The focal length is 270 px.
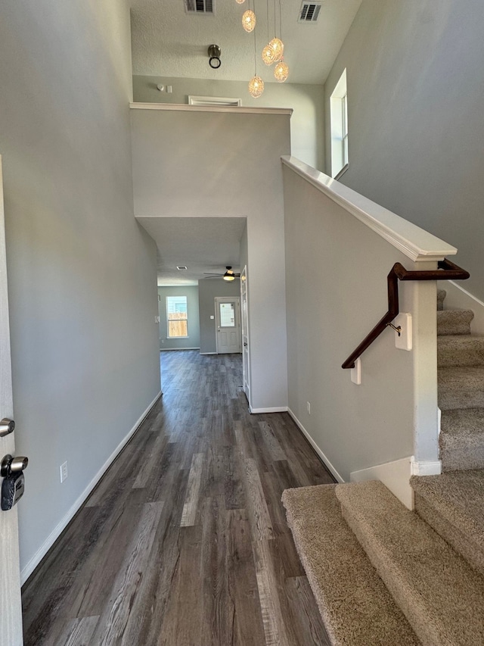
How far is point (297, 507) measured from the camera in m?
1.59

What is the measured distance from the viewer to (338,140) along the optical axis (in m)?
4.89

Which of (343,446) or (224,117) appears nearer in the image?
(343,446)

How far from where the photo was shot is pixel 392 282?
4.12 feet

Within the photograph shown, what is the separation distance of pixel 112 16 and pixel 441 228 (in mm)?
3981

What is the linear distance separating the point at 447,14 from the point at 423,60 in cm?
33

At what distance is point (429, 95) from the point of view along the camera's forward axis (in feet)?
8.10

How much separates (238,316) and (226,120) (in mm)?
6566

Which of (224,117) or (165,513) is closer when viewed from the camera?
(165,513)

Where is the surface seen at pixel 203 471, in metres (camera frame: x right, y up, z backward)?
(-0.33, -1.28, -2.30)

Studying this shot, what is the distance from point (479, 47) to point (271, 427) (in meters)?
3.72

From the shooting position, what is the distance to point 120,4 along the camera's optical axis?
124 inches

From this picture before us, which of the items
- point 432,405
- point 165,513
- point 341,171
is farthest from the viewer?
point 341,171

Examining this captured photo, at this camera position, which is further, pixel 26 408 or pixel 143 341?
pixel 143 341

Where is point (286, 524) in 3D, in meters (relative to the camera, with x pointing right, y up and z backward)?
(0.28, -1.26, -1.67)

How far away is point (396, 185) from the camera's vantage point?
9.82ft

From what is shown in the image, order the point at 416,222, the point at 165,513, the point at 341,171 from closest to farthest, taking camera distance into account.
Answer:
1. the point at 165,513
2. the point at 416,222
3. the point at 341,171

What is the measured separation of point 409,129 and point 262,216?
1.74 m

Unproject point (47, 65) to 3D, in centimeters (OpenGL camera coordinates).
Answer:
(-121, 159, -166)

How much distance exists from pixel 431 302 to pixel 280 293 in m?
2.35

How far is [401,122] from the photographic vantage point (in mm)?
2912

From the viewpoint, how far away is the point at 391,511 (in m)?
1.27

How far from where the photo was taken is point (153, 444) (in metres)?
2.86
